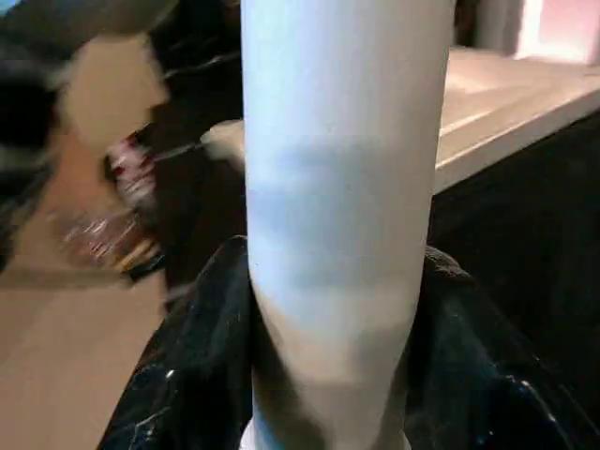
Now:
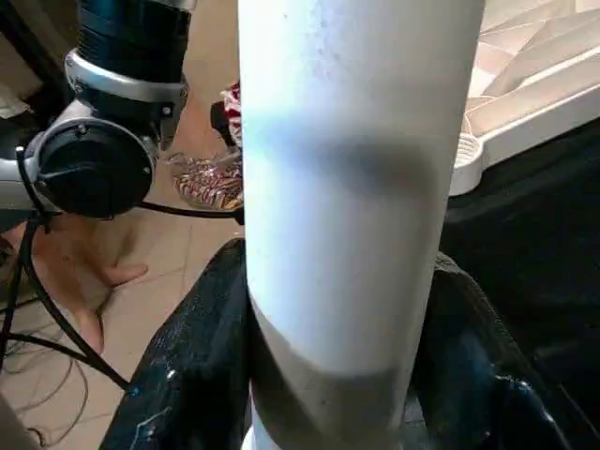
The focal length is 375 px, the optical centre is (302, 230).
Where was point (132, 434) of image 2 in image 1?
on the gripper
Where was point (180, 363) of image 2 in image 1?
on the gripper
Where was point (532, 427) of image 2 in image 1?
on the gripper
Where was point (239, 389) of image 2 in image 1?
on the gripper
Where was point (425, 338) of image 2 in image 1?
on the gripper
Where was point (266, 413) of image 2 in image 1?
on the gripper
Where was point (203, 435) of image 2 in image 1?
on the gripper
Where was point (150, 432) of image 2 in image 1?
on the gripper
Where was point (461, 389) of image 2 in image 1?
on the gripper
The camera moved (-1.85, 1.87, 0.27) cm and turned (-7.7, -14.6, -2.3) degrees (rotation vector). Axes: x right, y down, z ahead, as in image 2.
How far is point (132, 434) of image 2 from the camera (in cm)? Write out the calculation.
Same point in image 1: it moves with the camera, so can't triangulate
Depth by eye ≈ 5.3 cm
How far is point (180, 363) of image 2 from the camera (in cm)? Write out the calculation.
Same point in image 1: it moves with the camera, so can't triangulate
Depth by eye ≈ 6.0 cm
